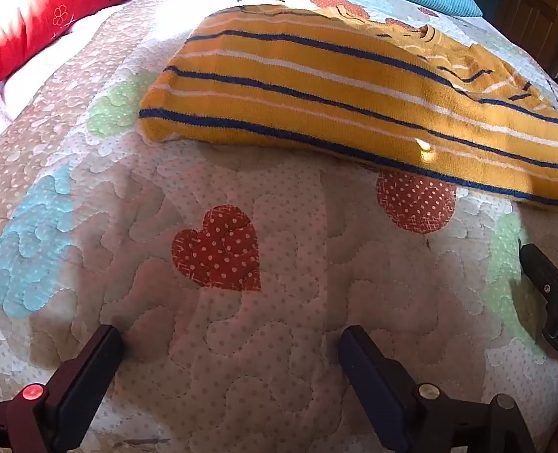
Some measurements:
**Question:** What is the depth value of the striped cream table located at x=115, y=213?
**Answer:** not in frame

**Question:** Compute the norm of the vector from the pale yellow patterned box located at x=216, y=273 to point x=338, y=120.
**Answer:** can't see any pale yellow patterned box

**Question:** Locate a quilted bedspread and estimate the distance from the camera (cm).
**Answer:** x=224, y=333, 11.2 cm

**Question:** how far point x=56, y=152 from point x=249, y=52
**Answer:** 14.8 cm

